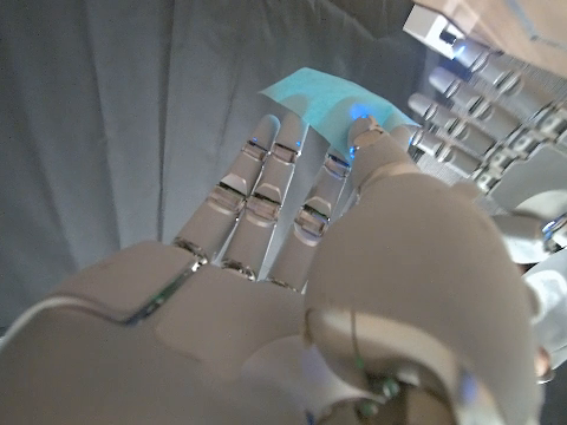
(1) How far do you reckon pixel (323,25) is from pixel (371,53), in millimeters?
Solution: about 145 millimeters
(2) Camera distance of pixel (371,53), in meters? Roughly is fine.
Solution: about 0.56 meters
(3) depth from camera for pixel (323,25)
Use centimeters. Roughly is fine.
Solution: about 48 centimeters
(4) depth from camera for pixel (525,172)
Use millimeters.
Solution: about 224 millimeters
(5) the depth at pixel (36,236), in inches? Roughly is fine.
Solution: about 19 inches
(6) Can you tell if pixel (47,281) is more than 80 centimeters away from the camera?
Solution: no
